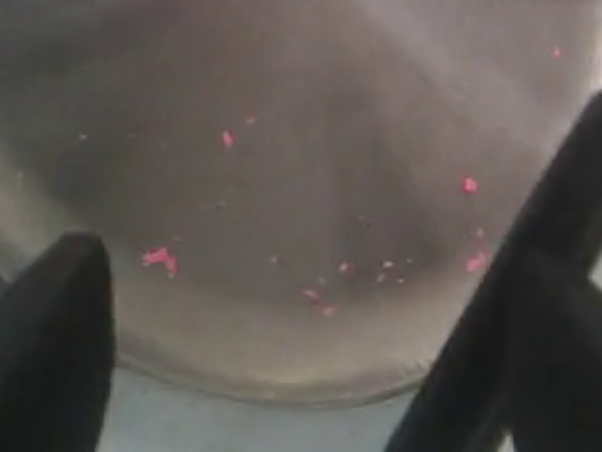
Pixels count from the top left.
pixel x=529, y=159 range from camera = 33.1 cm
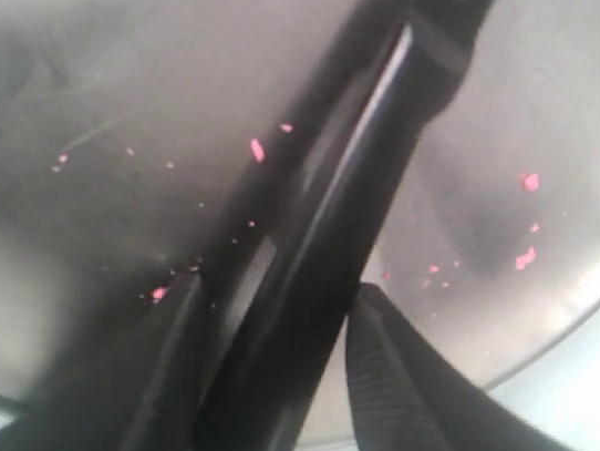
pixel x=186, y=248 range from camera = 12.5 cm
